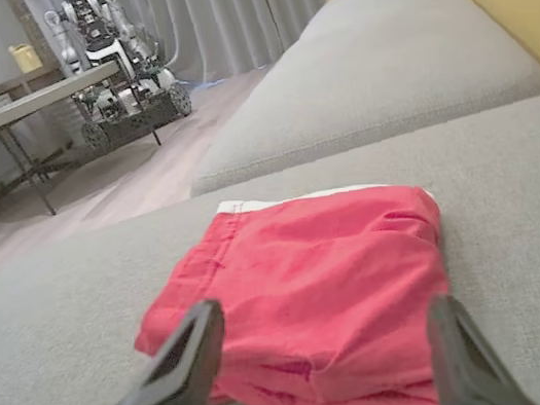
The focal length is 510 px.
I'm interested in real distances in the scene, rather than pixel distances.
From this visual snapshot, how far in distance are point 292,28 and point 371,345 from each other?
4032 mm

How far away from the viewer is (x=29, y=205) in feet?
9.04

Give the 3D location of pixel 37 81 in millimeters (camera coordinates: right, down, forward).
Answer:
(-1435, -746, 3344)

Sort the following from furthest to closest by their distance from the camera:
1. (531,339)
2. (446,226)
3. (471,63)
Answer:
1. (471,63)
2. (446,226)
3. (531,339)

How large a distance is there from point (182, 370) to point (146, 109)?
3250mm

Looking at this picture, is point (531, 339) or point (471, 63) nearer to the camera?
point (531, 339)

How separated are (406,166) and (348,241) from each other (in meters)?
0.18

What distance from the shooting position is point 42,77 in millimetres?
3331

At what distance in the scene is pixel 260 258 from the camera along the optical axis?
0.29 metres

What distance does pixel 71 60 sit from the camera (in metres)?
3.19

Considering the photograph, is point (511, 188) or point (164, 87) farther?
point (164, 87)

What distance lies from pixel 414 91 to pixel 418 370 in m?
0.59

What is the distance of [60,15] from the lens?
3097 mm

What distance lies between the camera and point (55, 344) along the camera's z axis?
0.39m

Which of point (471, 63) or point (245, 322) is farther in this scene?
point (471, 63)

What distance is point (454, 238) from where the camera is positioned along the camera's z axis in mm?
302

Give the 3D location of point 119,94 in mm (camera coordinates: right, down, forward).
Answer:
(-925, -670, 3313)

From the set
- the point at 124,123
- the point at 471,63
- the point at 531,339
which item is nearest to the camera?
the point at 531,339

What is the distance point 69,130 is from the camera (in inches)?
150.19

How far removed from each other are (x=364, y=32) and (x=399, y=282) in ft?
3.34

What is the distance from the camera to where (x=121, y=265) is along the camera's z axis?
1.557 feet

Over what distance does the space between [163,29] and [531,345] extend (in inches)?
172.10

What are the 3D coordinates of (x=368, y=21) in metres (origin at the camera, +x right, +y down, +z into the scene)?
(0.248, -0.452, 1.284)
